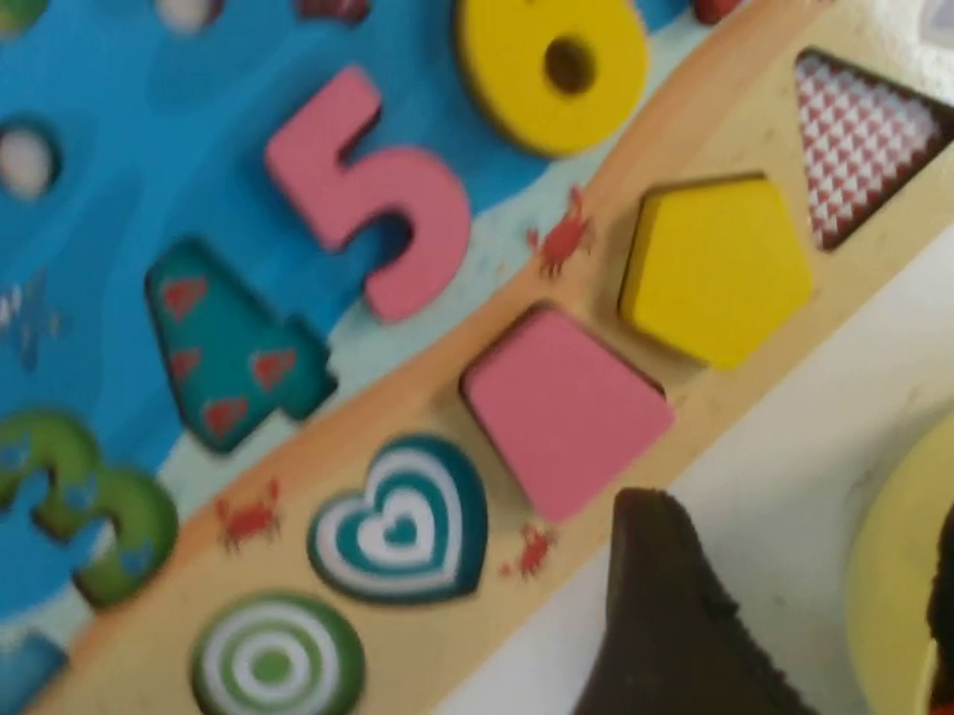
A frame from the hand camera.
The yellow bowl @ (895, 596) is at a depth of 17cm.
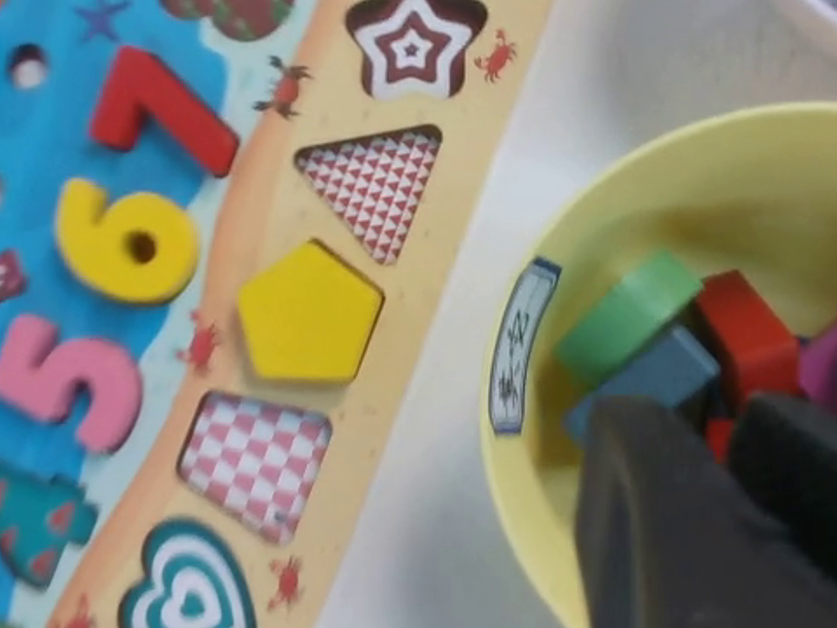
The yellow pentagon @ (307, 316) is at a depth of 26cm.
